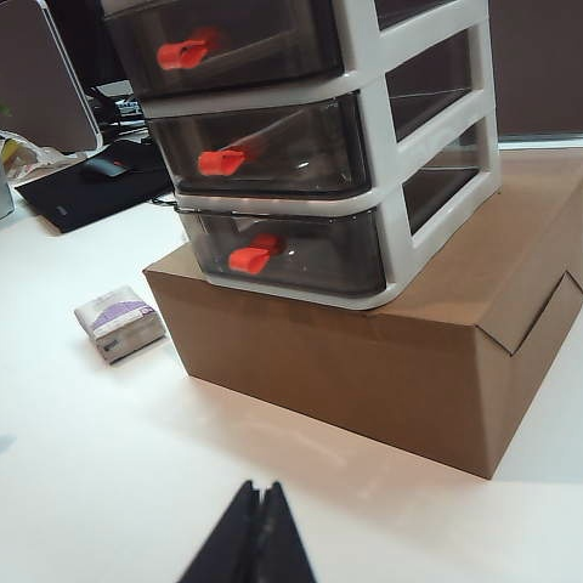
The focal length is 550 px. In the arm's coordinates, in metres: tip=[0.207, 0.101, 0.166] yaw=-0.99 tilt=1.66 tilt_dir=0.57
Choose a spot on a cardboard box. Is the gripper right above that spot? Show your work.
Cardboard box: pixel (434, 373)
Going straight down, the gripper lands: below the image
Offset right in the image ≈ 0.045 m
Offset up in the image ≈ 0.149 m
Image right, in the arm's axes = (cos(yaw), sin(yaw)) = (cos(-0.99), sin(-0.99)) = (0.549, -0.836)
Image up, in the arm's axes = (-sin(yaw), cos(yaw)) = (0.836, 0.549)
Move = offset right · image right + offset up · image up = 0.045 · (0.549, -0.836) + 0.149 · (0.836, 0.549) = (0.149, 0.044) m
Goal = tip + move = (0.207, 0.101) + (0.149, 0.044) = (0.356, 0.145) m
Distance to move = √(0.149² + 0.044²) = 0.155 m
Lined up (within 0.02 m)? 0.155 ≥ 0.02, so no
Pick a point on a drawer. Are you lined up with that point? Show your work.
Drawer: pixel (177, 45)
Going straight down, the gripper lands: below the image
Offset right in the image ≈ -0.043 m
Offset up in the image ≈ 0.192 m
Image right, in the arm's axes = (cos(yaw), sin(yaw)) = (cos(-0.99), sin(-0.99)) = (0.549, -0.836)
Image up, in the arm's axes = (-sin(yaw), cos(yaw)) = (0.836, 0.549)
Move = offset right · image right + offset up · image up = -0.043 · (0.549, -0.836) + 0.192 · (0.836, 0.549) = (0.137, 0.141) m
Goal = tip + move = (0.207, 0.101) + (0.137, 0.141) = (0.344, 0.242) m
Distance to move = √(0.137² + 0.141²) = 0.197 m
Lined up (within 0.02 m)? 0.197 ≥ 0.02, so no
